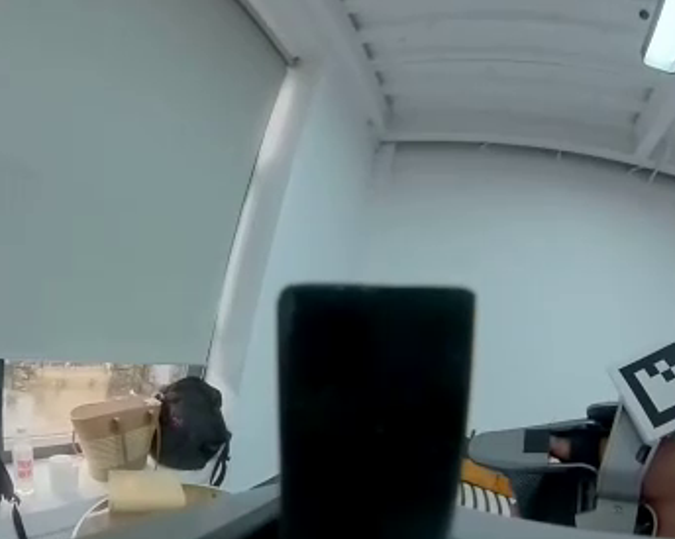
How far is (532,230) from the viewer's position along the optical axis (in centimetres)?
211.1

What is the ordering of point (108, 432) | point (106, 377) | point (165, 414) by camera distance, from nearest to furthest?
1. point (108, 432)
2. point (165, 414)
3. point (106, 377)

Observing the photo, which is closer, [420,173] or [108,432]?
[108,432]

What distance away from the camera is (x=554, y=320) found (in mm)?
1846

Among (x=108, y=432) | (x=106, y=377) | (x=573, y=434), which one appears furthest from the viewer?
(x=106, y=377)

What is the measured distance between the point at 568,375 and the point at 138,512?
2.469m

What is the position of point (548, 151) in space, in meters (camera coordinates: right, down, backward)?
(1.759, -1.064, -2.254)

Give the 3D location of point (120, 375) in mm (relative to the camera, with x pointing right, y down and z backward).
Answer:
(-1070, 476, -1188)

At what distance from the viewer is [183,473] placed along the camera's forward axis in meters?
0.992

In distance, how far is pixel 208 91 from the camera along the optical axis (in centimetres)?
134.4

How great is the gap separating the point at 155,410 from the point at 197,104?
1.382 metres

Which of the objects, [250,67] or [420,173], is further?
[420,173]

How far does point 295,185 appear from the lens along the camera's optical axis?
165.3 centimetres

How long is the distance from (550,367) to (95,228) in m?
2.630

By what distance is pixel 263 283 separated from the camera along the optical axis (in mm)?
1465

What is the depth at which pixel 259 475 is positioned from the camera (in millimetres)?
1485

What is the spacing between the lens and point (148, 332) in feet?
3.667

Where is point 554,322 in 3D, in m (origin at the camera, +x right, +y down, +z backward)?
(1.539, 0.309, -1.841)

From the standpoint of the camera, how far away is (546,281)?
6.417 ft

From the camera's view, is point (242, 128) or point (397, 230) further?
point (397, 230)

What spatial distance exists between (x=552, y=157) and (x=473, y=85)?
0.871m

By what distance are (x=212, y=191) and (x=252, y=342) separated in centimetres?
77.9

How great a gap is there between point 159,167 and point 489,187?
2.316m
